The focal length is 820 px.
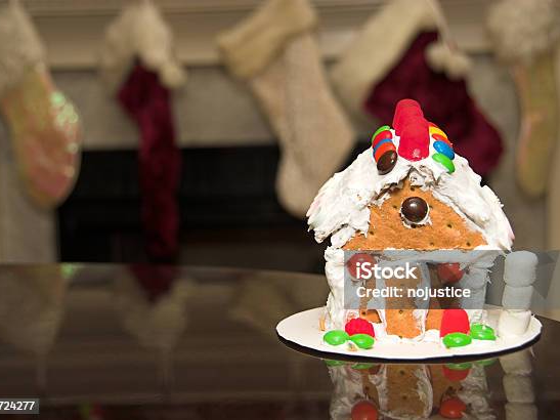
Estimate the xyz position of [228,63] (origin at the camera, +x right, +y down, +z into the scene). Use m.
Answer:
(-0.15, -0.44, 2.45)

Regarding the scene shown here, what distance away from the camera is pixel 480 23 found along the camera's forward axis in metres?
2.43

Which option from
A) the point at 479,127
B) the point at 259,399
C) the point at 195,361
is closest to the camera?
the point at 259,399

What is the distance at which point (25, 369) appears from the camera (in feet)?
2.70

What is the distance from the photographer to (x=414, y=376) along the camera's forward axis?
0.75m

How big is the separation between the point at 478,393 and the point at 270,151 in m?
1.92

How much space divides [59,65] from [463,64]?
1.23m

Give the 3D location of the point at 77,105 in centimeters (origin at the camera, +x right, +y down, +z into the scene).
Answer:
(-64, -33, 259)

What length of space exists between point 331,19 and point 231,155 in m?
0.51

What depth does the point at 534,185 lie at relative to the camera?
2.44 m

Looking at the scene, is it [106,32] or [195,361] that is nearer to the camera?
[195,361]

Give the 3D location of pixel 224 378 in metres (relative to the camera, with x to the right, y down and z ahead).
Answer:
(-0.05, 0.16, 0.76)

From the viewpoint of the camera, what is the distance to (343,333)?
0.88 m

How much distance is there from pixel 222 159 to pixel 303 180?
309mm

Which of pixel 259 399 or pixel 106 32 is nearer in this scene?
pixel 259 399

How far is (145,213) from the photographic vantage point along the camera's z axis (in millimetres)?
2480

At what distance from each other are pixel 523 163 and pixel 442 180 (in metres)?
1.60

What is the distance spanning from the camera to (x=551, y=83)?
238 cm

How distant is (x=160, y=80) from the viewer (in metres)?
2.45

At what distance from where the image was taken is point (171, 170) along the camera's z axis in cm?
248

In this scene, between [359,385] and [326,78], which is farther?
[326,78]

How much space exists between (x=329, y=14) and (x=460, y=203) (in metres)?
1.68

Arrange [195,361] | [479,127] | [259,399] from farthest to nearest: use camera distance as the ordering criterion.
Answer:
[479,127] → [195,361] → [259,399]
